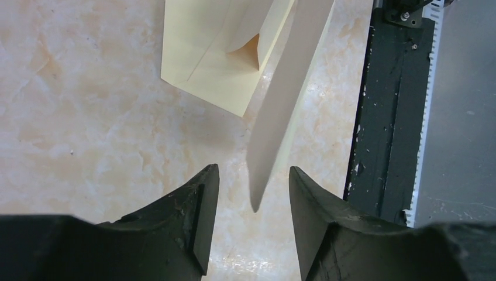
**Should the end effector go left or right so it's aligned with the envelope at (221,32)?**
Left.

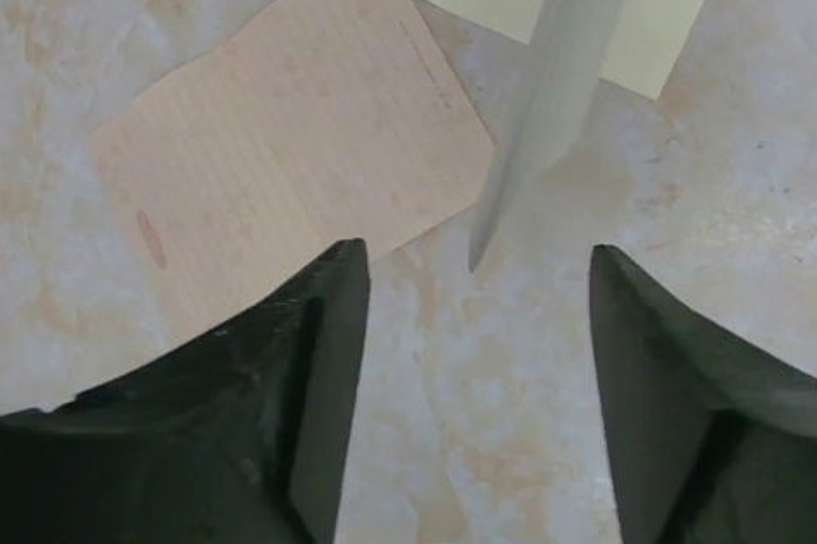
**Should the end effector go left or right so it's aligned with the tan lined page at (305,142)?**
Left.

